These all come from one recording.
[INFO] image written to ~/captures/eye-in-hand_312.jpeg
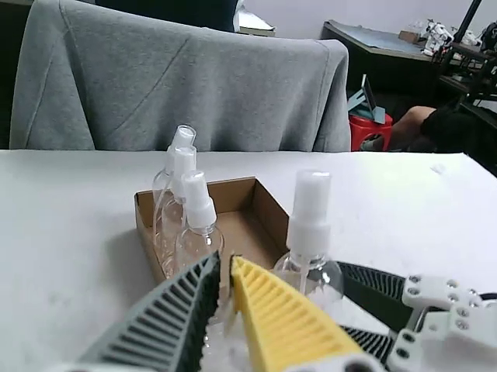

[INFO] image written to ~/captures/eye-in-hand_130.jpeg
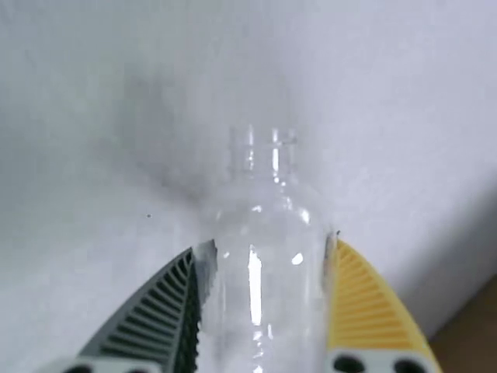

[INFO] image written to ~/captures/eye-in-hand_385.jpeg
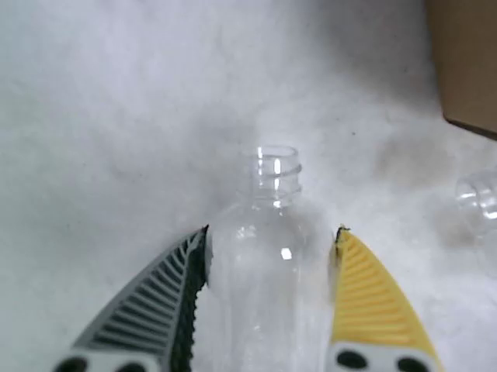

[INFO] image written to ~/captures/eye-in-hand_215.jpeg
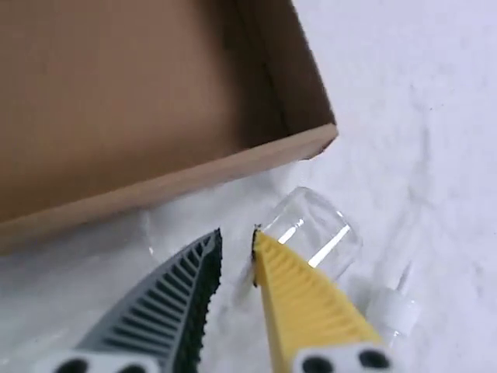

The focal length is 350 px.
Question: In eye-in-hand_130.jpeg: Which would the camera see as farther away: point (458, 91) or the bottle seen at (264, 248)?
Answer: Point (458, 91).

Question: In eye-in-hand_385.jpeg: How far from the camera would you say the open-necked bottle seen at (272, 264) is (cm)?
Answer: 13.2 cm.

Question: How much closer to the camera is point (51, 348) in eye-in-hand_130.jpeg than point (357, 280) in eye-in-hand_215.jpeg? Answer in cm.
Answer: 4.8 cm.

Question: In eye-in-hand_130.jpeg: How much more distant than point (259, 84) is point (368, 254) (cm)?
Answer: 2.4 cm.

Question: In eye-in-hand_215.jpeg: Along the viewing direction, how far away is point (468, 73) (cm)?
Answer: 22.5 cm.

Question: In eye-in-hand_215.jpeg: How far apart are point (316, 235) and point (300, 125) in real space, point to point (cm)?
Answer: 5.9 cm.

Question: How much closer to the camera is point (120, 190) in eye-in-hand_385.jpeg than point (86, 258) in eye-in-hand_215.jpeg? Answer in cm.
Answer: 3.6 cm.

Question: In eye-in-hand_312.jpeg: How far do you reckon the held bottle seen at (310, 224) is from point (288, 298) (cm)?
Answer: 9.9 cm.

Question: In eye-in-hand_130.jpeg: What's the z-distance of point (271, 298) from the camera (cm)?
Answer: 10.9 cm.

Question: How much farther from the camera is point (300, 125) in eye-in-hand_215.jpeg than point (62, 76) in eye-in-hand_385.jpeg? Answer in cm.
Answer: 5.6 cm.

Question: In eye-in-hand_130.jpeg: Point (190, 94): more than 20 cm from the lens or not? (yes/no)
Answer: No.

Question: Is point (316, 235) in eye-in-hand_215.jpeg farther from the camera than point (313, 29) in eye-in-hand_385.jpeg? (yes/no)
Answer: Yes.

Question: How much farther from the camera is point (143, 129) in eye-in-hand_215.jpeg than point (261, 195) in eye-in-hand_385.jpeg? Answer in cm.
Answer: 6.0 cm.

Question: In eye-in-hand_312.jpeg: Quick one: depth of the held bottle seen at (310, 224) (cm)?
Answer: 19.8 cm.

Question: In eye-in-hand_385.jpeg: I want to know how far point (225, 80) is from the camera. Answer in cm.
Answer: 12.0 cm.

